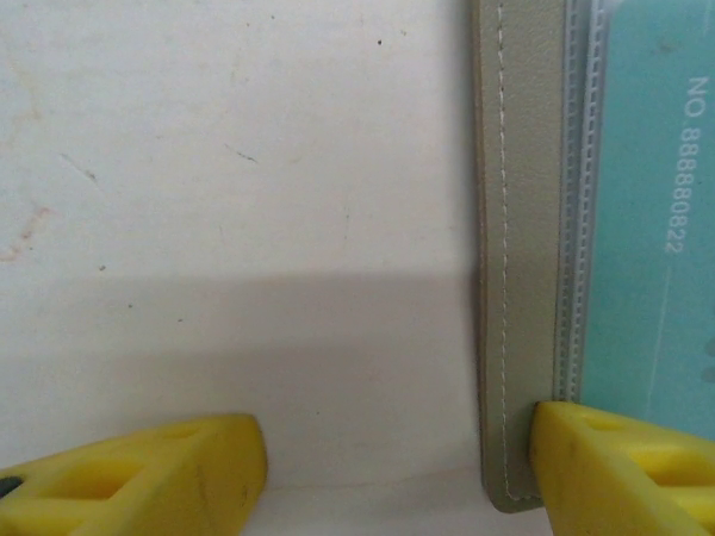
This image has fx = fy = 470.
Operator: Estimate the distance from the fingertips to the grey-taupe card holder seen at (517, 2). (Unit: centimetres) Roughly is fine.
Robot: 8 centimeters
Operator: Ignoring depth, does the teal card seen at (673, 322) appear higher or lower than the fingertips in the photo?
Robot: higher
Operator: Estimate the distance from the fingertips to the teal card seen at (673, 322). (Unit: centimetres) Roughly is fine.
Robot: 6 centimeters
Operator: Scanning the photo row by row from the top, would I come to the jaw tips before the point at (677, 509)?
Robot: yes
